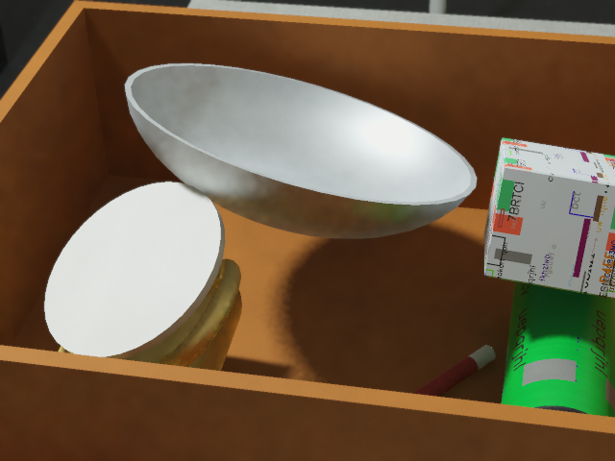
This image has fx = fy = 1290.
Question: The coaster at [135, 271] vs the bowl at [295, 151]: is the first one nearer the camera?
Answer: Yes

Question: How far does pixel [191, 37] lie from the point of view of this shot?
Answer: 0.74 meters

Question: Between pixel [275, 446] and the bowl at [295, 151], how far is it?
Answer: 0.24 meters

